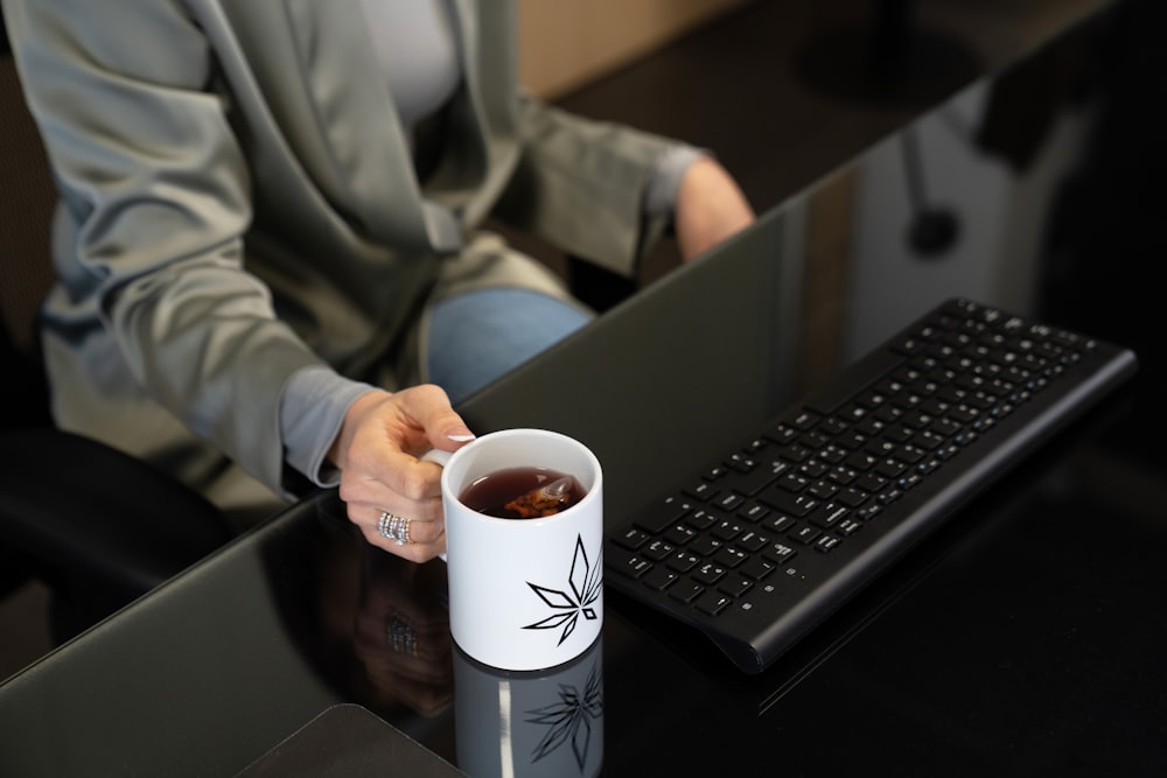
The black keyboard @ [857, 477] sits 121.6 cm from the camera.
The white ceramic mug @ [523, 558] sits 106.2 cm from the camera.
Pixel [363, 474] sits 118.1 cm from the camera.
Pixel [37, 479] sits 128.7 cm from the camera.
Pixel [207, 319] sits 137.2 cm from the camera.
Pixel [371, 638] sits 113.7 cm from the camera.
